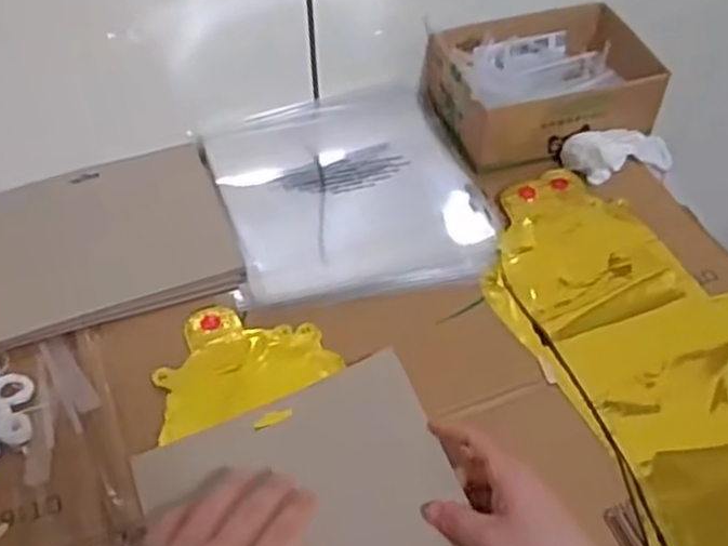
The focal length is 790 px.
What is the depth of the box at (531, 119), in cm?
72.7
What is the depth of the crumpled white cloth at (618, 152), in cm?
71.1
